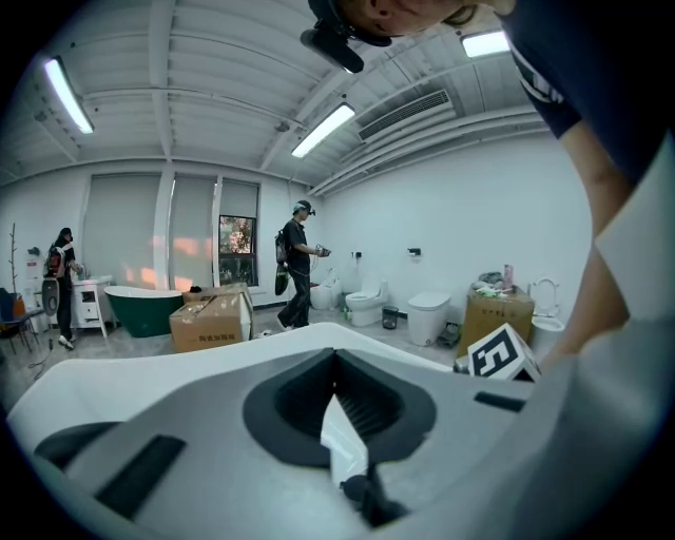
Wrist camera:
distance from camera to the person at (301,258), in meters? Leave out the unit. 1.84
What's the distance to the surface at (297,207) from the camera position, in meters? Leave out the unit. 1.86
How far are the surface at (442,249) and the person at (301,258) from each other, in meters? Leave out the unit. 1.86
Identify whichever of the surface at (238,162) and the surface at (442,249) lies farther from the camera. surface at (238,162)
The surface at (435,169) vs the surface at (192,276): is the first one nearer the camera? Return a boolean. true
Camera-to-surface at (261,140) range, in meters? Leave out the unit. 1.97
